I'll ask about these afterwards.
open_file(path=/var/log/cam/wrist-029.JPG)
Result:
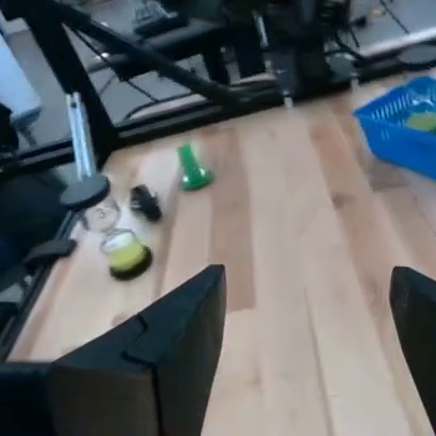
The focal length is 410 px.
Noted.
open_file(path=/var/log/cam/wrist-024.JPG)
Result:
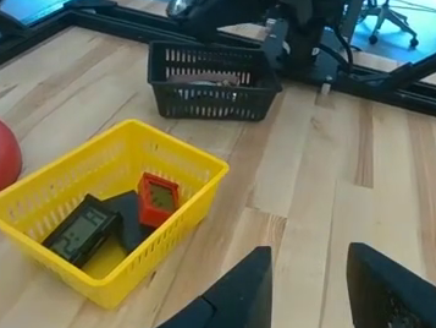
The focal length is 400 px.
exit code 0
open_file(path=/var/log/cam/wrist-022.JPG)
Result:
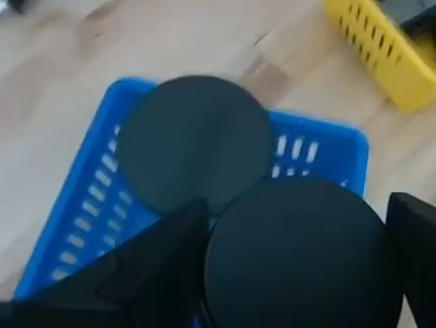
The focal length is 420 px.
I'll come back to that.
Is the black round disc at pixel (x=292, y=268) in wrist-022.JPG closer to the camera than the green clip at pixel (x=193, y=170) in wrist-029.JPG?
yes

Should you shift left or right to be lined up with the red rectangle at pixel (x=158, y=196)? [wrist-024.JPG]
left

